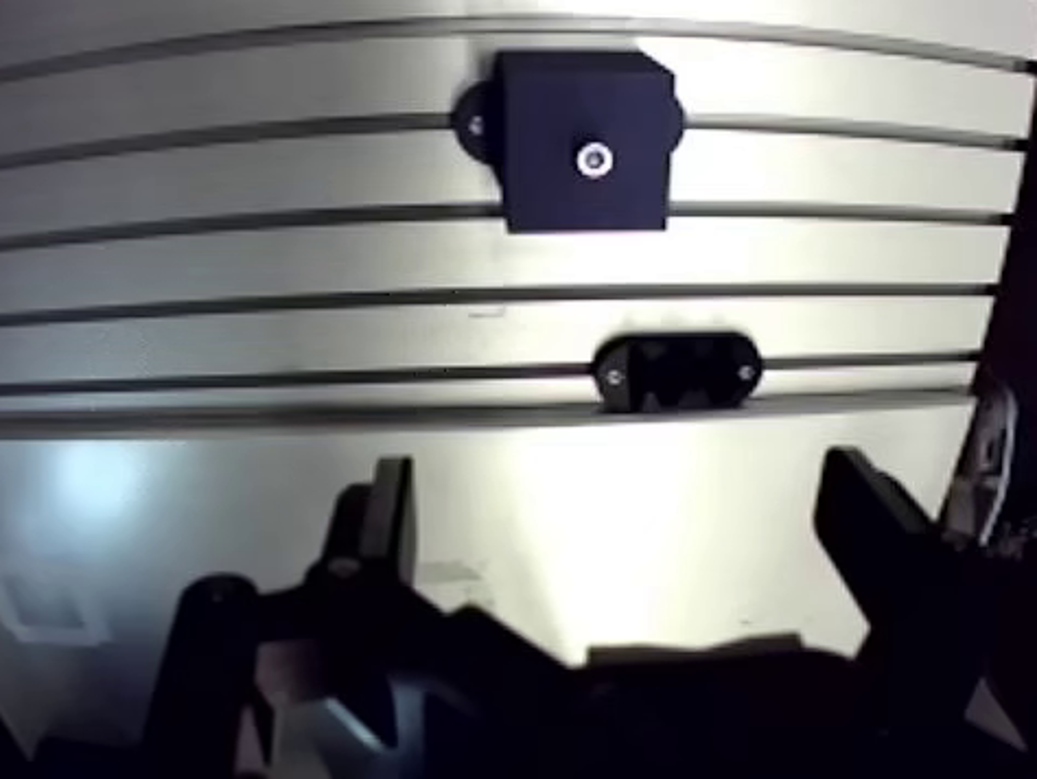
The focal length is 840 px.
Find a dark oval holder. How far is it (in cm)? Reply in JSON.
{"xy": [677, 368], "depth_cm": 48.0}
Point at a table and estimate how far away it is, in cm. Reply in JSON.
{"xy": [97, 241], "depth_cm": 44.2}
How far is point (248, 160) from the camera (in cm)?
42.3
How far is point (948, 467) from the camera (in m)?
0.527
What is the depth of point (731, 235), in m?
0.453
